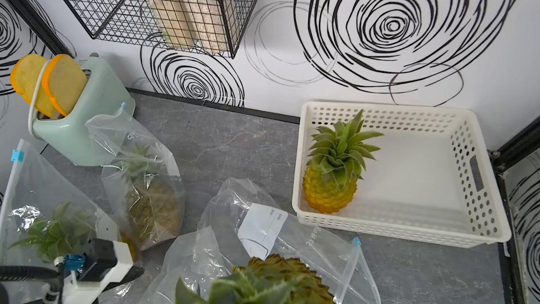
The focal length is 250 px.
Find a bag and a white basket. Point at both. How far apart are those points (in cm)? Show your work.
Bag: pixel (140, 177), depth ≈ 49.4 cm
White basket: pixel (428, 193), depth ≈ 51.1 cm
Difference across the image ≈ 58.4 cm
Depth difference = 51.1 - 49.4 = 1.7 cm
Straight-line distance = √(difference across the image² + depth difference²) = √(58.4² + 1.7²) = 58.4 cm
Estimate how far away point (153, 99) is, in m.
0.77
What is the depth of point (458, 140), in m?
0.53
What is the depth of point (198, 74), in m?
0.69
